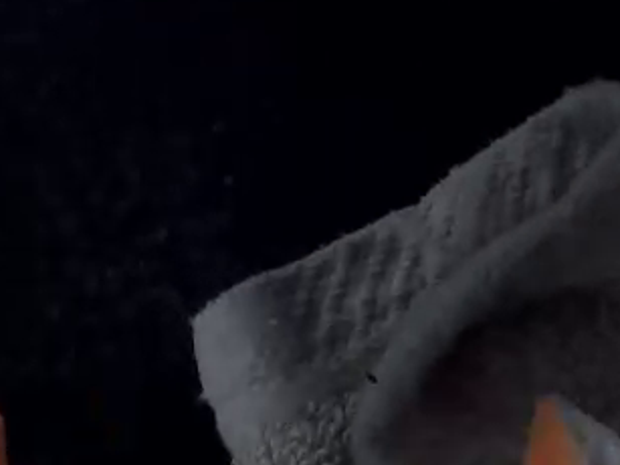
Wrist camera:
Could you check which is nearer to the camera, point x=178, y=217 or point x=501, y=249? point x=501, y=249
What distance is point x=202, y=241 from the camera at (centimeters)? Number only. 20.9
How far is point x=398, y=362 from me, looking through this camera (centimeters)? Number only. 14.3
Check if point x=532, y=176 is closer to camera than point x=200, y=277. Yes or no? yes
What's the depth to point x=152, y=304 (centimeters)? Number only. 20.9
What is the true 3D distance from point x=532, y=176 to point x=398, y=362 (centimeters)? Number only. 2.9
